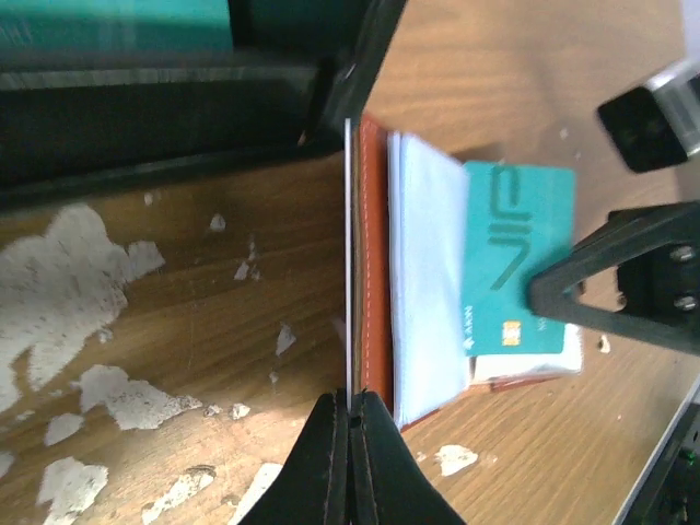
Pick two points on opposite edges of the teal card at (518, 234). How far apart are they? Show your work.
Actual span ≈ 8.5 cm
Edges: (515, 353), (520, 165)
Span in pixels = √((520 − 515)² + (353 − 165)²) = 188 px
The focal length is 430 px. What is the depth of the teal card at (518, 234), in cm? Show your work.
Distance = focal length × actual span / span in pixels = 430 × 8.5 / 188 = 19.4 cm
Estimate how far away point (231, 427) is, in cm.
12.5
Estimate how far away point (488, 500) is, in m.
0.206
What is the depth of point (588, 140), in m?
0.298
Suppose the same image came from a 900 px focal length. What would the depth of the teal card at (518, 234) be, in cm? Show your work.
Distance = focal length × actual span / span in pixels = 900 × 8.5 / 188 = 40.7 cm
